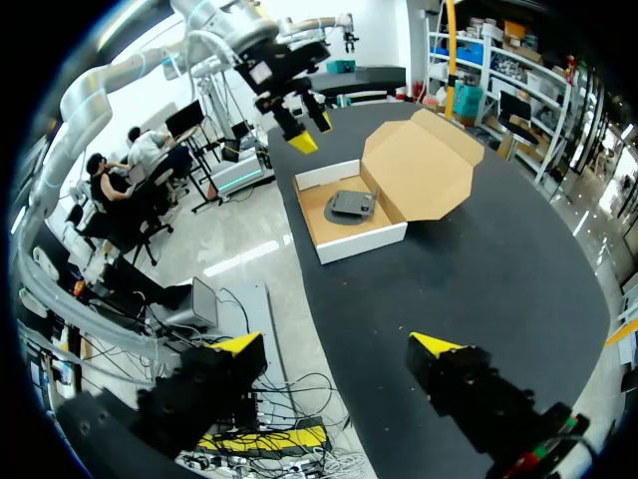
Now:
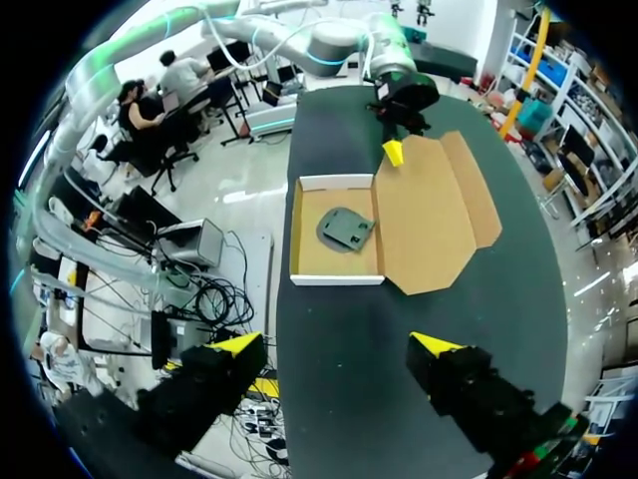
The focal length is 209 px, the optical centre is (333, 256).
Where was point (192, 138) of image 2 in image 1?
[163, 211]
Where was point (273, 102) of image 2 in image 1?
[234, 158]
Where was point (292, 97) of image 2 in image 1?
[251, 150]
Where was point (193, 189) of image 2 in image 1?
[174, 259]
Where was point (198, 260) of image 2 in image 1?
[196, 321]
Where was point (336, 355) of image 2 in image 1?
[391, 319]
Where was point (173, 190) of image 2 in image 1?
[154, 264]
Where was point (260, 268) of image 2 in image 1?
[262, 317]
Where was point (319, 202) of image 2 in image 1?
[317, 195]
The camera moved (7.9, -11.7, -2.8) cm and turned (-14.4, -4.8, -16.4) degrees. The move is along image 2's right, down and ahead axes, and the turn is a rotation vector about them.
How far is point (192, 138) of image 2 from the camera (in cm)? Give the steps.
In image 1: (163, 211)
Lens distortion: too large to triangulate
Depth by eye ≈ 166.2 cm
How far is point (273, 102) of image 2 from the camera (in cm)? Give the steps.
In image 1: (234, 158)
Lens distortion: too large to triangulate
Depth by eye ≈ 128.5 cm
